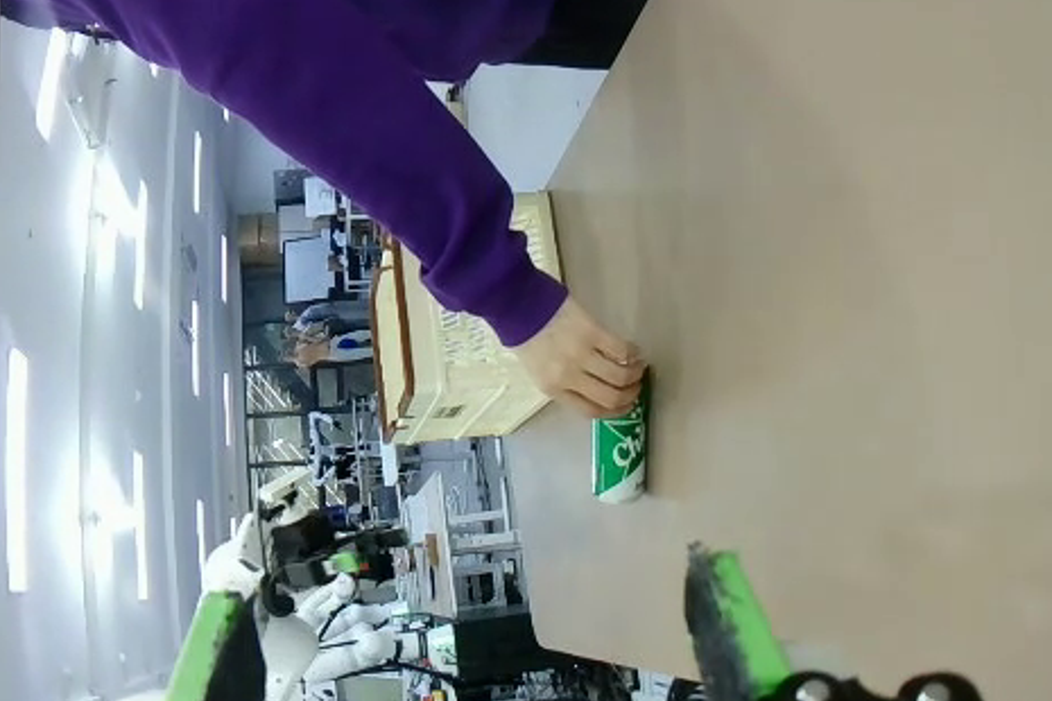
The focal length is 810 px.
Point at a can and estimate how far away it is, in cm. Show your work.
Pixel: (618, 448)
Edges: (591, 435), (647, 438)
Apparent size = √((647 − 591)² + (438 − 435)²) = 56 px
Real size ≈ 5.6 cm
Depth = focal length × real size ÷ apparent size = 810 × 5.6 ÷ 56 = 81.0 cm
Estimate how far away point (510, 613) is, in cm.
328.1
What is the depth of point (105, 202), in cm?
476.2
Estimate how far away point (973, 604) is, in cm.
35.5
